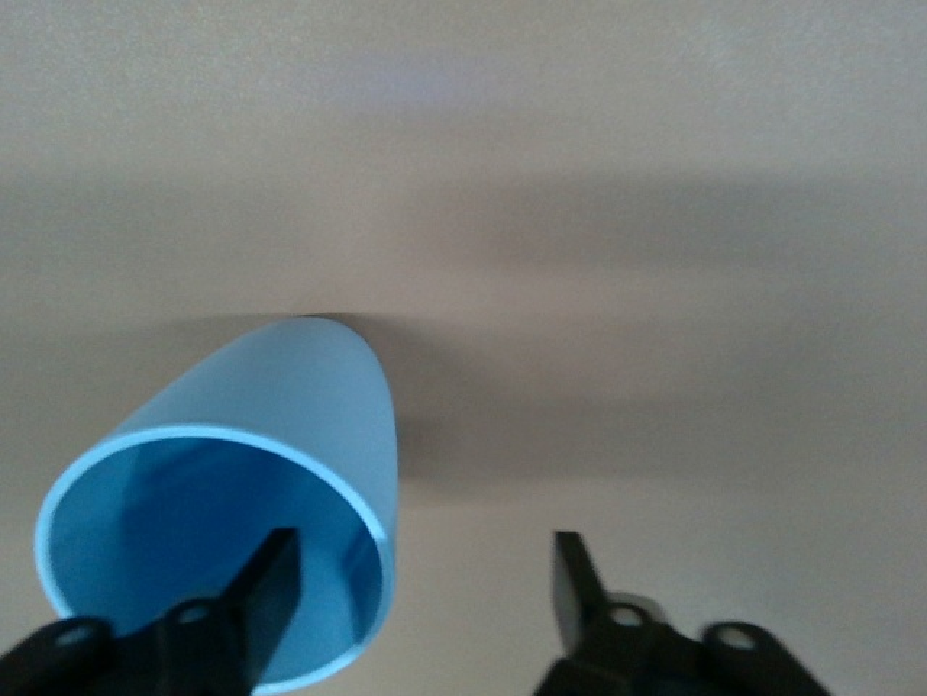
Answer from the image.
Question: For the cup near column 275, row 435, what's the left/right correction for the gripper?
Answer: 2.9 centimeters to the left to line up with the cup near column 275, row 435.

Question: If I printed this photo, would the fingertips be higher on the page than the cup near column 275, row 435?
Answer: No.

